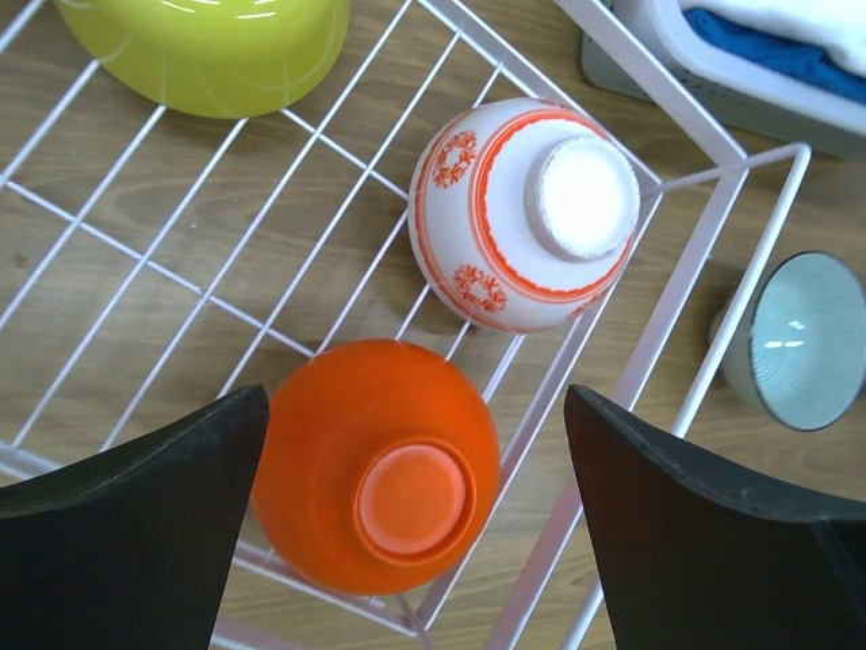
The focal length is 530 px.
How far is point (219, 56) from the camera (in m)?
0.18
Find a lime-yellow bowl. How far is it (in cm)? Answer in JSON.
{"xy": [203, 49], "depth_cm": 18.0}
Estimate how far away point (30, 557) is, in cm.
6.5
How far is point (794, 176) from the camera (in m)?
0.20
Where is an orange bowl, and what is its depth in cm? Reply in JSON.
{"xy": [379, 474], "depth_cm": 18.6}
